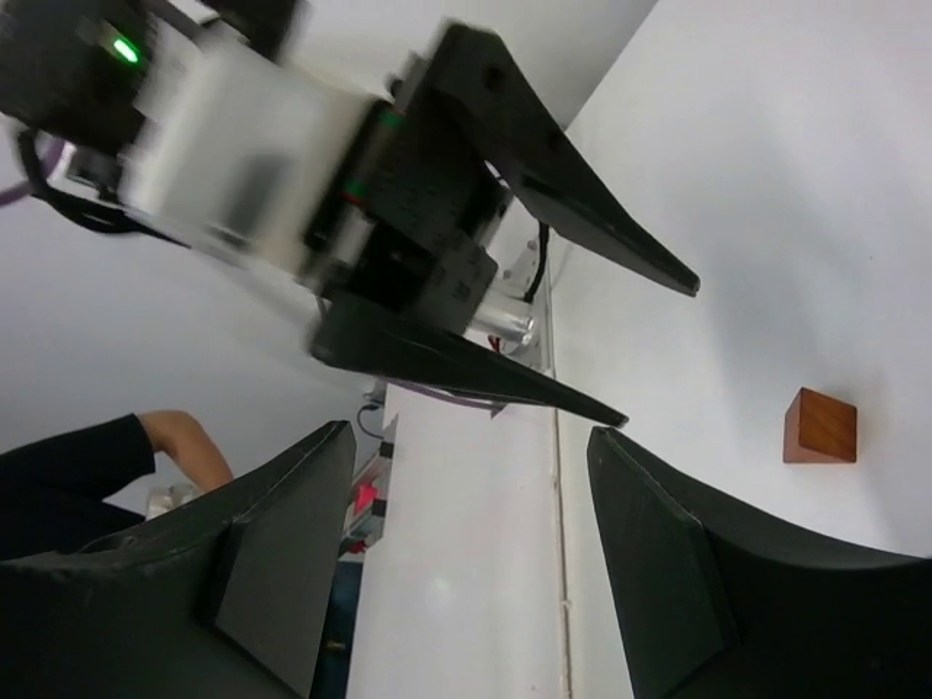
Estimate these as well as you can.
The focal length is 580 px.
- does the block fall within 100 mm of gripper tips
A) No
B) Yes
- A) No
